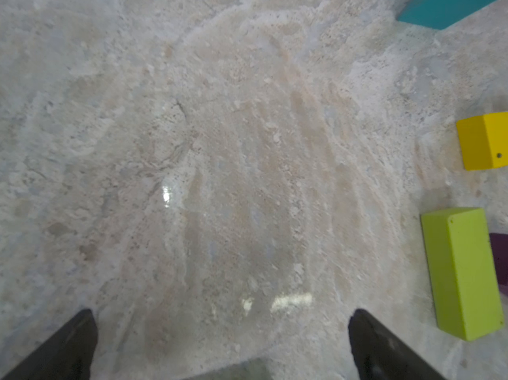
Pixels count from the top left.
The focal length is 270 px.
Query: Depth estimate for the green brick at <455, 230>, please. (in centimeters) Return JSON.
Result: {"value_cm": 13.8}
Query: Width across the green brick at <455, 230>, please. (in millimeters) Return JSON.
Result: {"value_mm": 33}
